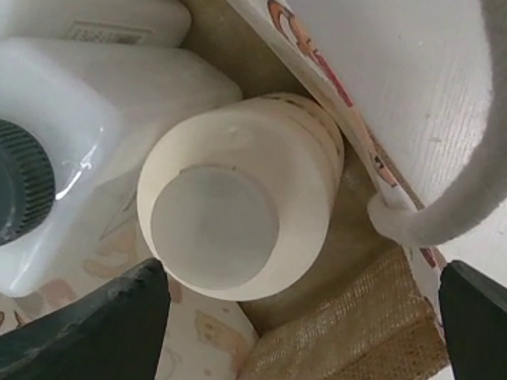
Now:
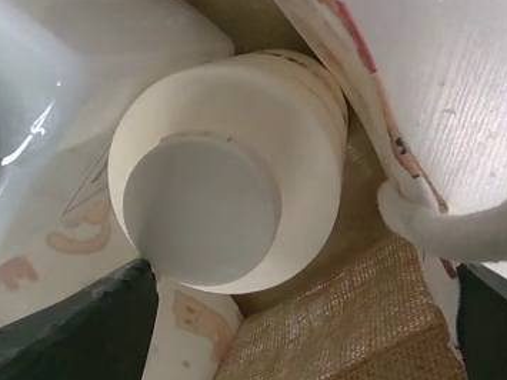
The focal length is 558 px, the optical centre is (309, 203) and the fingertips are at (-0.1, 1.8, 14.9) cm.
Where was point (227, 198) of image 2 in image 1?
[233, 216]
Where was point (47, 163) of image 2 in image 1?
[91, 193]
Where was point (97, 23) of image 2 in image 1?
[127, 80]
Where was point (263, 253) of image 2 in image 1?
[265, 260]
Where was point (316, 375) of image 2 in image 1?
[323, 371]
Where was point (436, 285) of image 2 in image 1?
[422, 279]
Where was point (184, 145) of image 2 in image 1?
[198, 175]
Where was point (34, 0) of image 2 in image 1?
[80, 65]
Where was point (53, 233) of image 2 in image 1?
[88, 260]
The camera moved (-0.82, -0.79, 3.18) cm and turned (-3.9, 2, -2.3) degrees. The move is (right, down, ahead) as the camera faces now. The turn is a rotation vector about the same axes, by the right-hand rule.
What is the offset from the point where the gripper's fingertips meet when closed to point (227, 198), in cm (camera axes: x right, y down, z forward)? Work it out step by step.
Same point in image 1: (233, 216)
Lens distortion: small
Without the rotation = (233, 216) rotated by (3.9, -2, 2.3) degrees = (213, 174)
Parallax in y = 174 - 198 = -24 px
Pixels from centre = 174 - 203 = -29 px
Depth = (focal length * move down - pixels from centre * move ahead) / parallax = (558 * (-0.79) - (-29) * 3.18) / (-24) = (-440.82 - (-92.22)) / (-24) = -348.6 / (-24) = 14.5 cm
Right of the camera = (x - centre x) * depth / focal length = (227 - 309) * 14.5 / 558 = -2.1 cm
Down from the camera = (y - centre y) * depth / focal length = (198 - 203) * 14.5 / 558 = -0.1 cm
Offset = (right, down, depth) - fingertips = (-2.1, -0.1, 14.5) - (-0.1, 1.8, 14.9) = (-2.0, -1.9, -0.4) cm
Between the fingers? maybe
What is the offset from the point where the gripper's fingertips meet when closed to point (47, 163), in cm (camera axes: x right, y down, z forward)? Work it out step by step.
Same point in image 1: (91, 193)
Lens distortion: small
Without the rotation = (91, 193) rotated by (3.9, -2, 2.3) degrees = (69, 145)
Parallax in x = 69 - 47 = 22 px
Pixels from centre = 69 - 309 = -240 px
Depth = (focal length * move right - pixels from centre * move ahead) / parallax = (558 * (-0.82) - (-240) * 3.18) / 22 = (-457.56 - (-763.2)) / 22 = 305.64 / 22 = 13.9 cm
Right of the camera = (x - centre x) * depth / focal length = (47 - 309) * 13.9 / 558 = -6.5 cm
Down from the camera = (y - centre y) * depth / focal length = (163 - 203) * 13.9 / 558 = -1.0 cm
Offset = (right, down, depth) - fingertips = (-6.5, -1.0, 13.9) - (-0.1, 1.8, 14.9) = (-6.4, -2.8, -1.0) cm
Between the fingers? no
